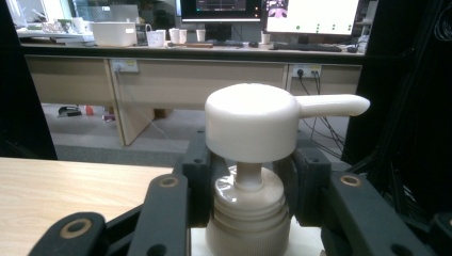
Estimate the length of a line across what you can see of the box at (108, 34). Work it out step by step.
True size ≈ 26.0 cm
Opposite edges: (93, 34), (135, 34)
Size in pixels = 135 - 93 = 42 px
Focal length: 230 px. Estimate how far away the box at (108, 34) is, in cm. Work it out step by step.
Distance from the camera = focal length × true size / size in pixels = 230 × 26.0 / 42 = 142.4 cm
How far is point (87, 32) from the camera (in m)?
1.69
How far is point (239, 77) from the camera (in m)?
1.49
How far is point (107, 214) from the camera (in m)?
0.38
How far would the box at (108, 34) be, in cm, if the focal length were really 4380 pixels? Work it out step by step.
Distance from the camera = focal length × true size / size in pixels = 4380 × 26.0 / 42 = 2711.4 cm
